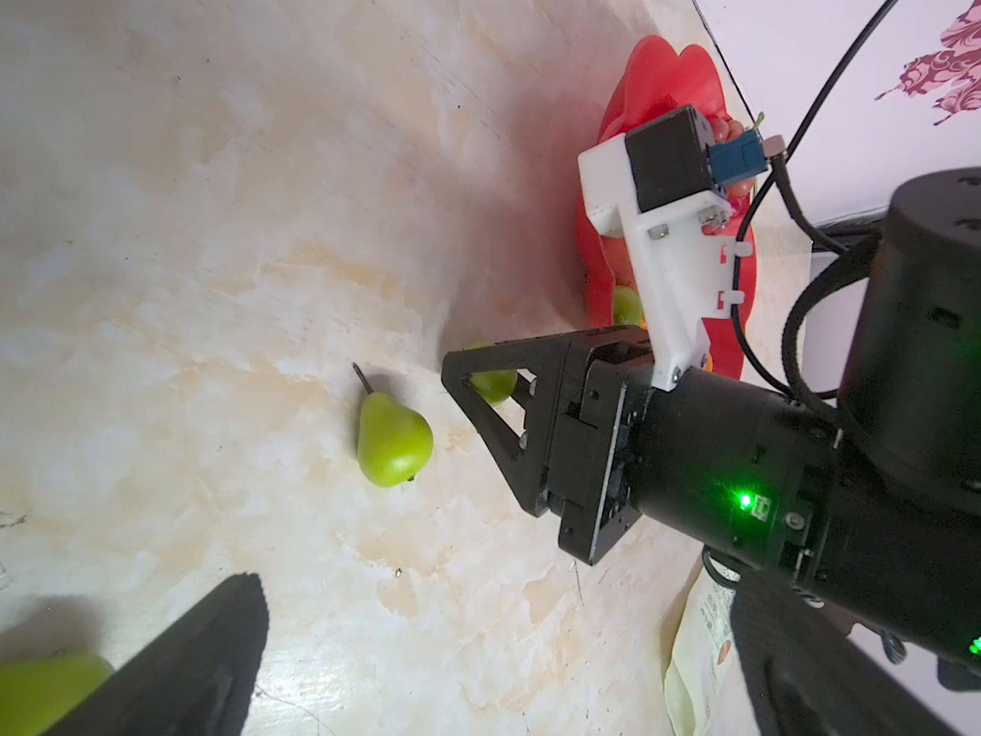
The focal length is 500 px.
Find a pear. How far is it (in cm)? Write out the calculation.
Pixel: (396, 436)
Edge pixels: (359, 427), (427, 423)
Size in the image = √((427 - 359)² + (427 - 423)²) = 68 px
Physical size ≈ 2.8 cm
Distance from the camera = focal length × physical size / size in the image = 500 × 2.8 / 68 = 20.6 cm
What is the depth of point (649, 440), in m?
0.174
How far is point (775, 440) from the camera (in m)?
0.158
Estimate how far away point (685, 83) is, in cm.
36.1
